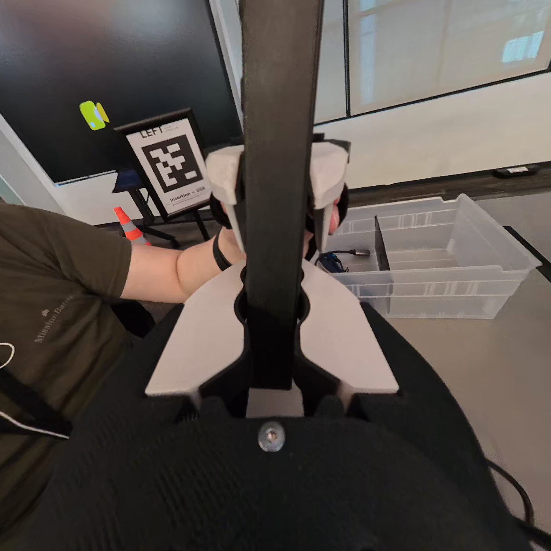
I need to know: is pixel column 326, row 200 nearer the camera than pixel column 498, row 311 is? (Y/N) Y
What's the z-distance of pixel column 153, row 261 from the camera? Use m. Reply in plain English. About 0.413 m from the camera.
how far is it pixel column 116, row 280 to pixel column 153, row 261
Use m. Reply in plain English. That's roughly 0.065 m.
Along the viewing direction, how far away is pixel column 527, row 450? Use m. Reply in plain English. Roughly 0.213 m from the viewpoint.
For pixel column 116, row 280 and pixel column 141, row 114, whose distance to the camera is larger? Reply in plain English. Pixel column 141, row 114 is the more distant one.
How far from pixel column 498, row 311 is pixel column 498, row 376? Use m. Reply in plain English. Around 0.090 m.
